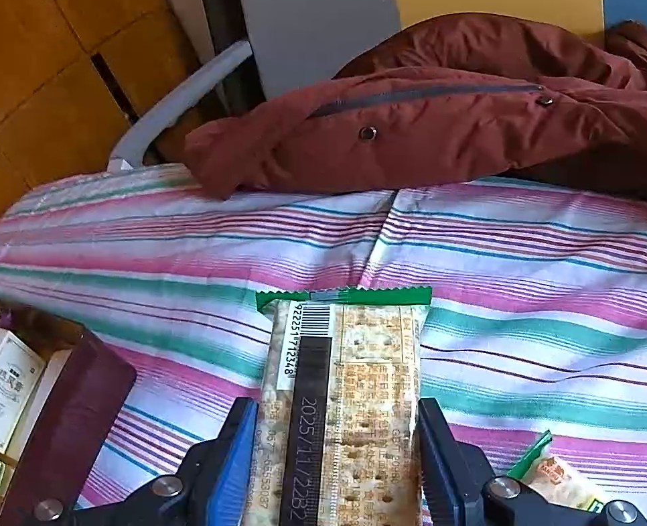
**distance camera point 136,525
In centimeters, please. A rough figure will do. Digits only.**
6

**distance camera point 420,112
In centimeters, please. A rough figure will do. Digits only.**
25

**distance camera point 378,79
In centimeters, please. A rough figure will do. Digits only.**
26

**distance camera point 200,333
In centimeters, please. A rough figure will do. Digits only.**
26

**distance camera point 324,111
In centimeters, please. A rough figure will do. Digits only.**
26

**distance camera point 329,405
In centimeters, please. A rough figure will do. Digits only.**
11

